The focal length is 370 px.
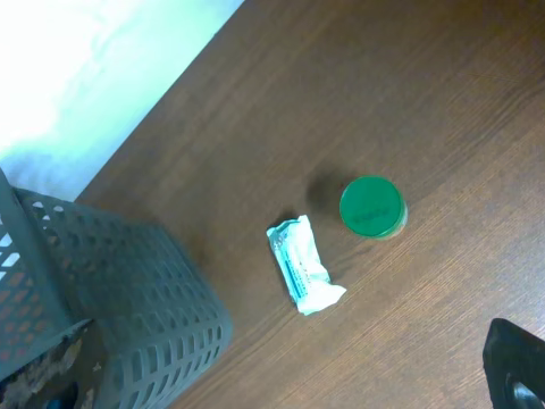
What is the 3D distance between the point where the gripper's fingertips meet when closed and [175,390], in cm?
35.8

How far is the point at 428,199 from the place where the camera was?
0.44 meters

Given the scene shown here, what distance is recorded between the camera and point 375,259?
0.46 meters

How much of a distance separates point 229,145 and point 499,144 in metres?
0.37

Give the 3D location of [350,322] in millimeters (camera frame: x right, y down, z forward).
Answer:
(99, 149, 460)

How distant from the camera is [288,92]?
1.768ft

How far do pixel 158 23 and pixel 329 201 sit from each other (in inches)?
13.87

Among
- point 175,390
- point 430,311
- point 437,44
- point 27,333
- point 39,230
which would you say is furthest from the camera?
point 27,333

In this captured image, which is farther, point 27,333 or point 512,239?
point 27,333

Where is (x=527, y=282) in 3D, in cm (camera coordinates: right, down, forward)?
(28.2, 8.6, 38.6)

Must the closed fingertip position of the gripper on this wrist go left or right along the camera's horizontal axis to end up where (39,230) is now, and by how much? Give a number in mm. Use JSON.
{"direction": "left", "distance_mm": 205}

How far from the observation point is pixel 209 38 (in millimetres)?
608

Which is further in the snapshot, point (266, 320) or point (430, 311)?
point (266, 320)

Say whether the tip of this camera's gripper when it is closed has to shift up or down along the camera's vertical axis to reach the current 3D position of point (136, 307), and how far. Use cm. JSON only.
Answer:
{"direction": "down", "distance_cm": 6.5}

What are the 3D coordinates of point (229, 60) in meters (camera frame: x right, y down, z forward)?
(-0.067, -0.229, 0.590)

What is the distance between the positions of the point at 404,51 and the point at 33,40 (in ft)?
1.51

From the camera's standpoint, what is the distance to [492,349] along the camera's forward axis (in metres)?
0.09

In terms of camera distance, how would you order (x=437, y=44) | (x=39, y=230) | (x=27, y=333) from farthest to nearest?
(x=27, y=333) > (x=437, y=44) > (x=39, y=230)

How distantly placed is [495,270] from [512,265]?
0.02 m

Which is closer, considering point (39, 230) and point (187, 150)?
point (39, 230)

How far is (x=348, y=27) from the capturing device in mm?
514

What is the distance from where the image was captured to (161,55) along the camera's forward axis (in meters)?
0.58

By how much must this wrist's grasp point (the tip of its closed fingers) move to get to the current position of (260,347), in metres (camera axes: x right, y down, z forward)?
(-0.022, 0.161, 0.412)

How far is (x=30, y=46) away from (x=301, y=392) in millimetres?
544

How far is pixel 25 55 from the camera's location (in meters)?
0.46

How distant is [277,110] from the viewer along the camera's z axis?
0.54 meters

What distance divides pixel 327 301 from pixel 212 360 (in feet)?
0.55
